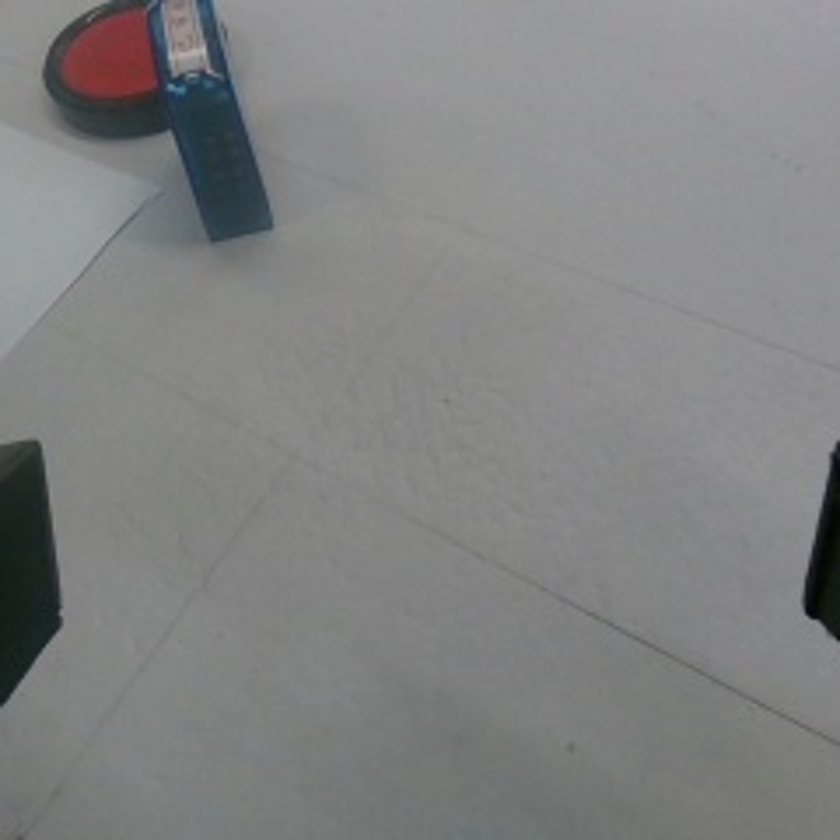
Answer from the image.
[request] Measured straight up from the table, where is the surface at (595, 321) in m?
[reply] Its height is 0.000 meters.
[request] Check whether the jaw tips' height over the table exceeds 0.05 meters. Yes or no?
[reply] yes
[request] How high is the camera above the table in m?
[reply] It's 0.176 meters up.
